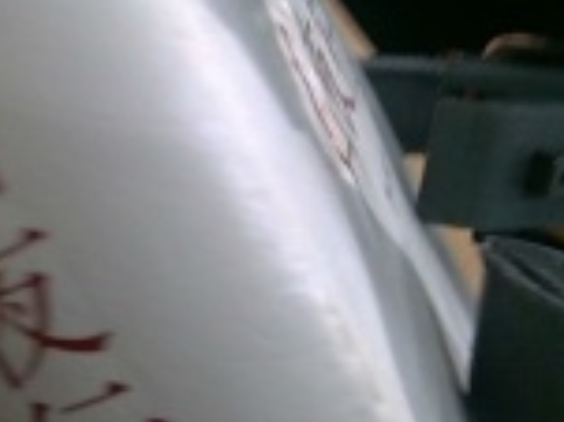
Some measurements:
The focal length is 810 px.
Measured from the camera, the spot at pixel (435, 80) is 0.21 meters away.
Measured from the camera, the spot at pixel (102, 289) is 0.06 meters away.
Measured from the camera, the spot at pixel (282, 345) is 0.07 meters away.
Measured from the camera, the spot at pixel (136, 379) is 0.07 meters away.
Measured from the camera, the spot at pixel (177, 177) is 0.06 meters away.
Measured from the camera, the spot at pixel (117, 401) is 0.07 meters away.
